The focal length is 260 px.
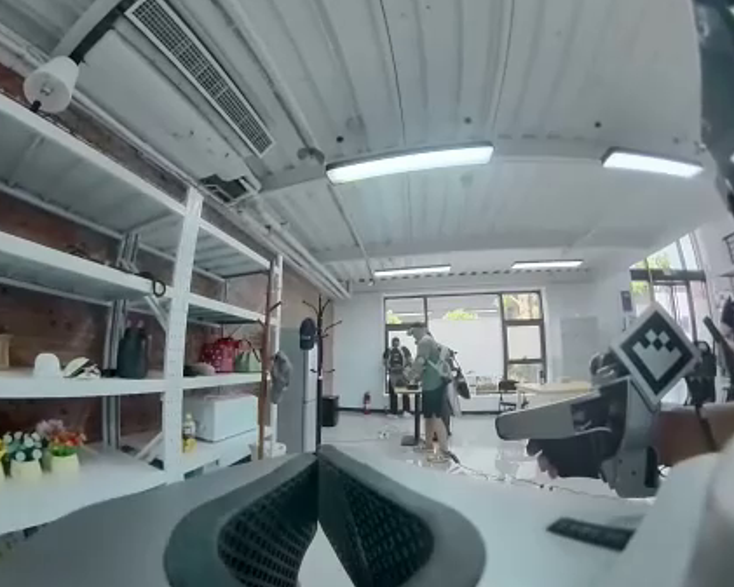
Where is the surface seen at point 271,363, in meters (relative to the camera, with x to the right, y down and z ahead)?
(-0.523, 0.383, 1.347)

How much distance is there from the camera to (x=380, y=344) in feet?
18.17

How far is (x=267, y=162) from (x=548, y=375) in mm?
6456

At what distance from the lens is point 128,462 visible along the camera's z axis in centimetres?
75.3

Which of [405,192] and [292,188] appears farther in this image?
[405,192]

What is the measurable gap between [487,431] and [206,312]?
445.6 centimetres

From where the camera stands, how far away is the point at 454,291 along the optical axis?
588.7 cm

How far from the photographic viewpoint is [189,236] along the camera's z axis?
1116 mm

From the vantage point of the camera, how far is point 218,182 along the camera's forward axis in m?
1.96

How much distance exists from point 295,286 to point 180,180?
2.47 m

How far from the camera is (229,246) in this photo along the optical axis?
5.046 ft

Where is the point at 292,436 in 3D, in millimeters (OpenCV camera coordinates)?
(-775, 1551, 2505)

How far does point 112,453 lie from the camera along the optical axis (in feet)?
2.55

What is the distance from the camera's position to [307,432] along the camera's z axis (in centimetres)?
258.4

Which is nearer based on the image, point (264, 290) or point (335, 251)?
point (264, 290)

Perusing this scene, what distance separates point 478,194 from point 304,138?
1.96 meters

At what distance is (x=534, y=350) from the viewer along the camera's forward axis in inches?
219.31

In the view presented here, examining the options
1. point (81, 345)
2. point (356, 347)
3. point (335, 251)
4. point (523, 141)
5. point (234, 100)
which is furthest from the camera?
point (356, 347)

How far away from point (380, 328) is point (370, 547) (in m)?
5.59

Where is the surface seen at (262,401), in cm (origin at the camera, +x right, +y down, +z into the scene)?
(-56.0, 58.9, 127.6)

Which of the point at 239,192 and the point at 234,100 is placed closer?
the point at 234,100

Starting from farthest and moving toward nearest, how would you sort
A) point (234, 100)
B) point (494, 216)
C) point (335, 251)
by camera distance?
point (335, 251), point (494, 216), point (234, 100)

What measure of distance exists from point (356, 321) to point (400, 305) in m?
1.04
